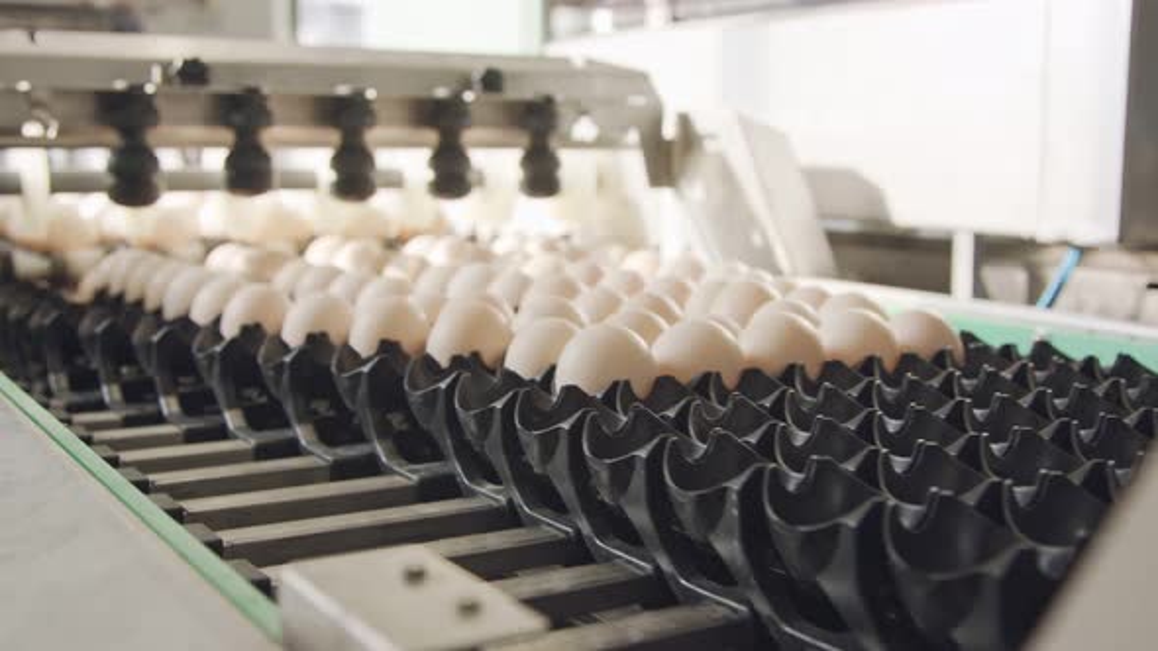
Prompt: Compute the real length of the egg packing machine nozzle @ <132, 146>.
A: 25 mm B: 15 mm C: 43 mm D: 74 mm
Response: D

Prompt: Between the egg packing machine nozzle @ <132, 146> and the white egg @ <605, 359>, which is at greater depth?
A: the white egg B: the egg packing machine nozzle
Response: B

Prompt: What's the distance to the metal support bar @ <364, 530> from the camera position?
A: 890 mm B: 604 mm
Response: A

Prompt: distance from the metal support bar @ <364, 530> to the egg packing machine nozzle @ <132, 146>?
A: 266 mm B: 456 mm
Response: B

